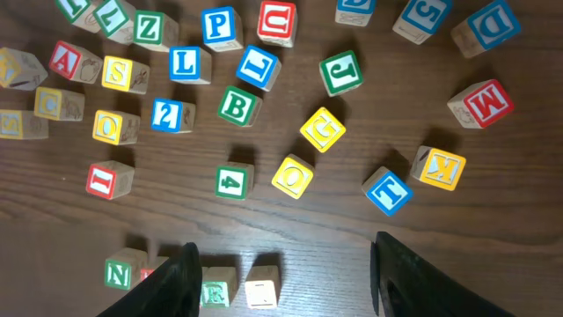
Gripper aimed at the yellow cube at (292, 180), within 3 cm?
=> no
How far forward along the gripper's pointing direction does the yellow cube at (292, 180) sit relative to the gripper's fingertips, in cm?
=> 15.7 cm
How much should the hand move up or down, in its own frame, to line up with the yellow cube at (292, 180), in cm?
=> down: 5.6 cm
